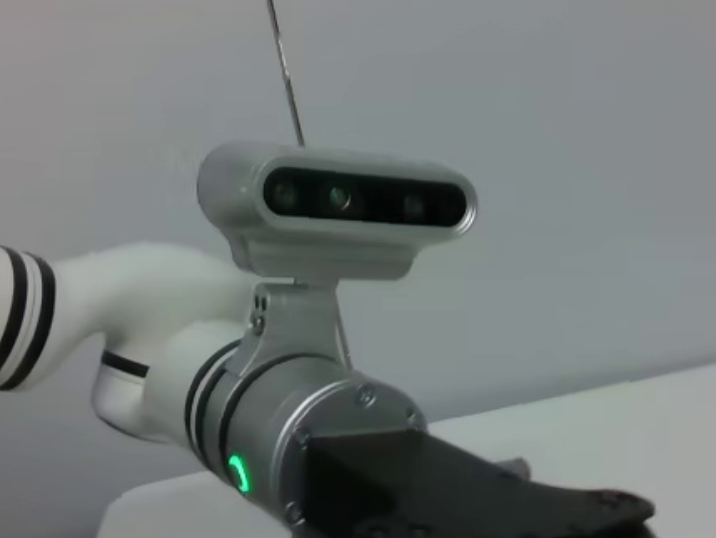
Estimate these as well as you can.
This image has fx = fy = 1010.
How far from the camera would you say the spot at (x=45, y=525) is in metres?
0.801 metres.

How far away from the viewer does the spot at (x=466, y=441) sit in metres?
0.725 metres.

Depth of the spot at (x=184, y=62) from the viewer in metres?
0.689 metres.

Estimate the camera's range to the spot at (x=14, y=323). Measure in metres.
0.368 metres.

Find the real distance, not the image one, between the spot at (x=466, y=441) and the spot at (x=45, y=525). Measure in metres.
0.335 metres.

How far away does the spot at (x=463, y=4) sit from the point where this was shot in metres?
0.685 metres.

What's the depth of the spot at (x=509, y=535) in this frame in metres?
0.224 metres.

